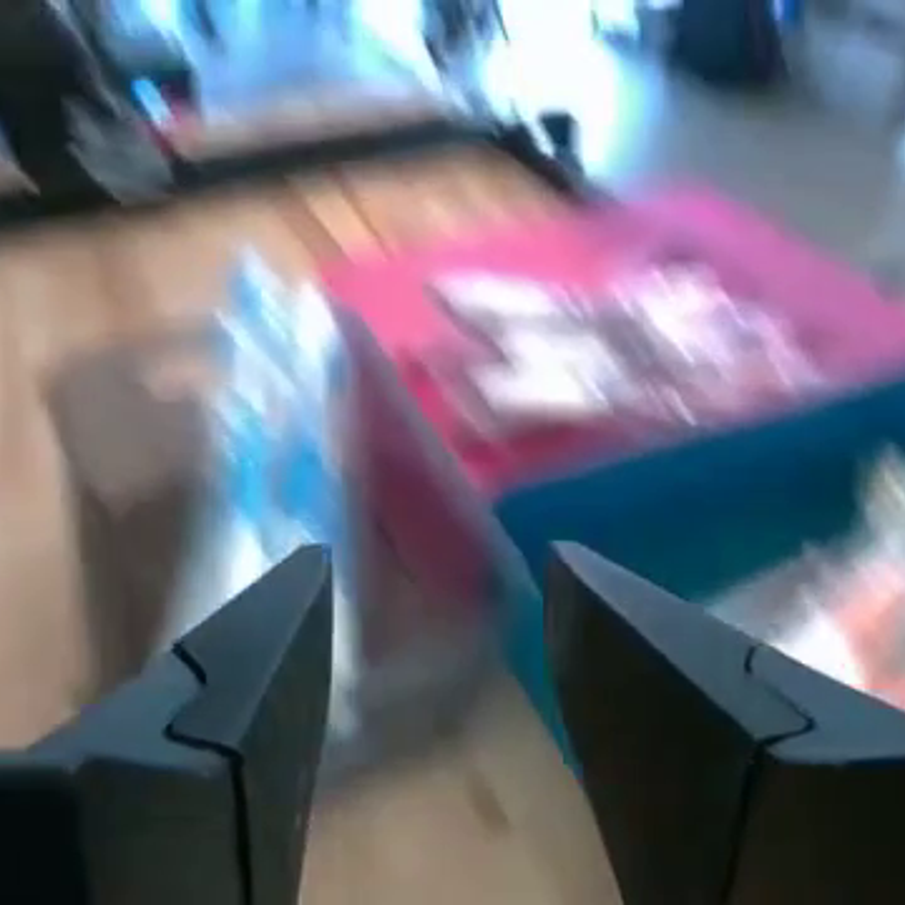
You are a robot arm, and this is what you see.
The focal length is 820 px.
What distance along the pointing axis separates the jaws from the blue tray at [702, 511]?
Around 23.0cm to go.
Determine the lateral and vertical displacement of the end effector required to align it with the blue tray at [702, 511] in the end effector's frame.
Go 13.0cm to the right and 9.7cm down.
